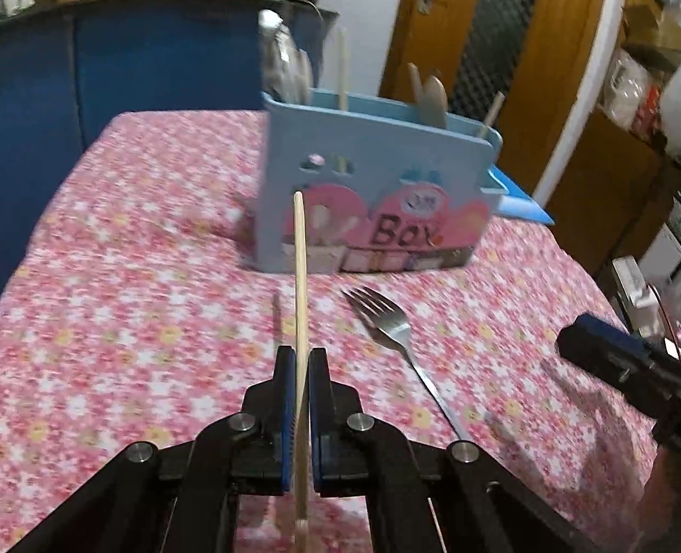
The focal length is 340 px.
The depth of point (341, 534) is 11.4 centimeters.
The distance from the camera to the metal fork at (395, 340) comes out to 19.0 centimeters.
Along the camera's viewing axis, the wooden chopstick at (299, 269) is 14.7 centimeters out.
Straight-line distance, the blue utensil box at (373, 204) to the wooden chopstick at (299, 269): 7.7 centimeters.
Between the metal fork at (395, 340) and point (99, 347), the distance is 16.9 centimeters.
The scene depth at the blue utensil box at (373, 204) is 20.0 centimeters.
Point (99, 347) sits 14.6 centimeters from the camera.
